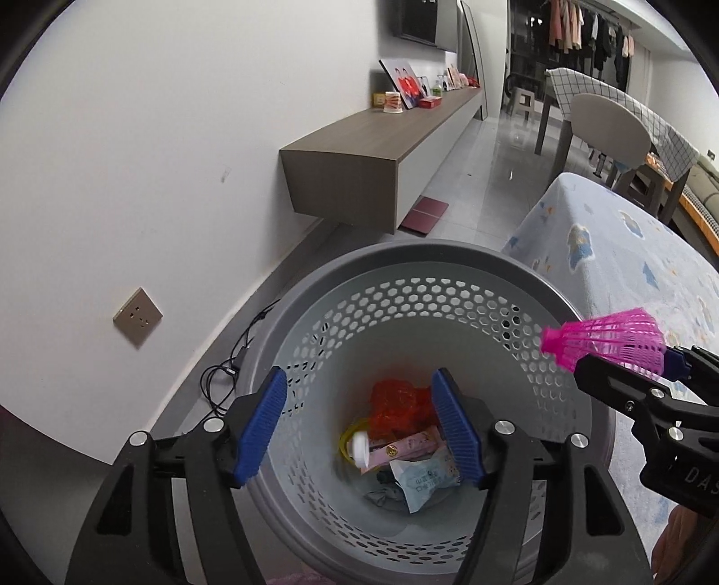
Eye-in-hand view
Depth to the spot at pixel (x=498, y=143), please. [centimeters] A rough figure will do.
180cm
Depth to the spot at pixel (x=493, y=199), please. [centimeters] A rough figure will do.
115cm
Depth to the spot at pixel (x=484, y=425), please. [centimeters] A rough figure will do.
7cm
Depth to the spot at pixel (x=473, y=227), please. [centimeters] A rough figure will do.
99cm
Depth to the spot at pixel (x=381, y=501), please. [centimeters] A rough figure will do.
30cm
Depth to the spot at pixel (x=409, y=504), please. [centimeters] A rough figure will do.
26cm
